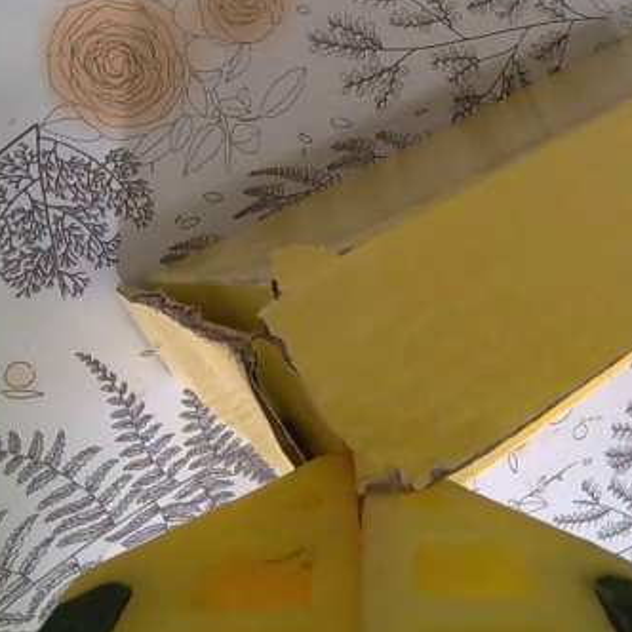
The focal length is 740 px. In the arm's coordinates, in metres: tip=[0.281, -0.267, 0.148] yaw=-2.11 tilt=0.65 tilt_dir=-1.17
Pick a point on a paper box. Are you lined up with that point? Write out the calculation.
Paper box: pixel (591, 206)
Going straight down, the gripper lands at: (174, 373)
Offset right in the picture: about 0.035 m
Offset up in the picture: about 0.037 m
Picture right, in the arm's axes = (cos(yaw), sin(yaw)) = (cos(-2.11), sin(-2.11)) = (-0.513, -0.858)
Picture up, in the arm's axes = (-sin(yaw), cos(yaw)) = (0.858, -0.513)
Move = offset right * picture right + offset up * picture up = 0.035 * (-0.513, -0.858) + 0.037 * (0.858, -0.513) = (0.014, -0.049) m
Goal = tip + move = (0.281, -0.267) + (0.014, -0.049) = (0.295, -0.316) m
Distance to move = sqrt(0.014^2 + (-0.049)^2) = 0.051 m
Lined up (within 0.02 m)? 0.051 >= 0.02, so no
